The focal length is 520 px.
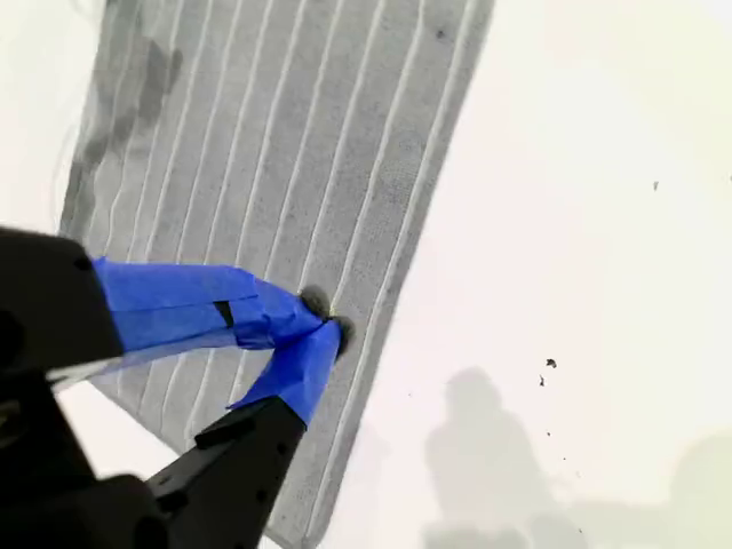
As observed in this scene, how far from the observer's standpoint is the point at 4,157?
0.267 metres

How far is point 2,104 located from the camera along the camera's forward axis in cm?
26.6
